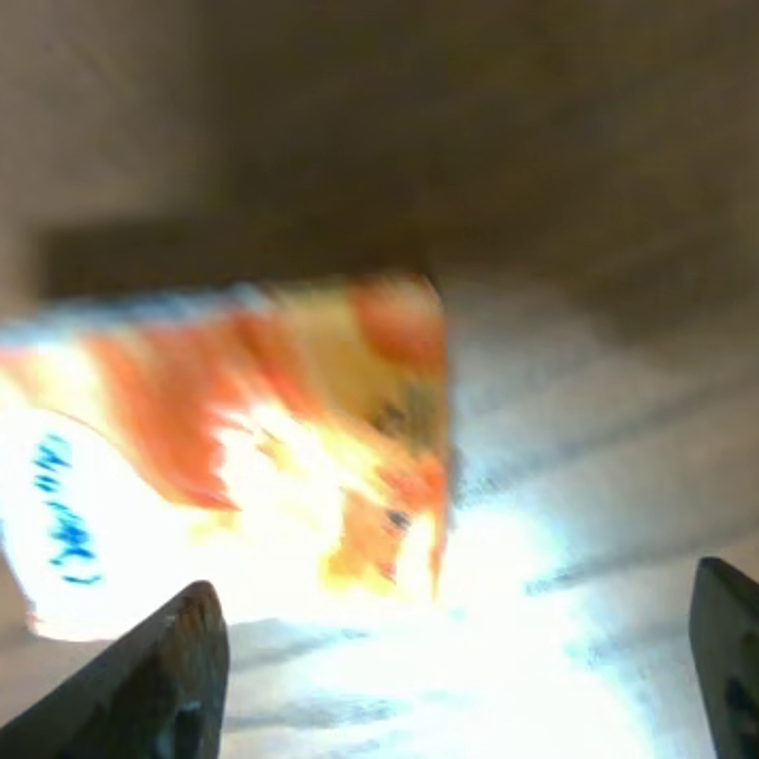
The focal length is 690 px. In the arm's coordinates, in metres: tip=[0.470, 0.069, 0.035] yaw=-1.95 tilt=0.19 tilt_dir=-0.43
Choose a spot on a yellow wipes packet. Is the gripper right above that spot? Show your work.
Yellow wipes packet: pixel (207, 427)
Going straight down, the gripper lands at: (439, 540)
Offset right in the image ≈ -0.037 m
Offset up in the image ≈ 0.023 m
Image right, in the arm's axes = (cos(yaw), sin(yaw)) = (cos(-1.95), sin(-1.95)) = (-0.370, -0.929)
Image up, in the arm's axes = (-sin(yaw), cos(yaw)) = (0.929, -0.370)
Move = offset right × image right + offset up × image up = -0.037 × (-0.370, -0.929) + 0.023 × (0.929, -0.370) = (0.035, 0.026) m
Target = tip + move = (0.470, 0.069) + (0.035, 0.026) = (0.505, 0.095) m
Distance to move = √(0.035² + 0.026²) = 0.044 m
Lined up (within 0.02 m)? 0.044 ≥ 0.02, so no
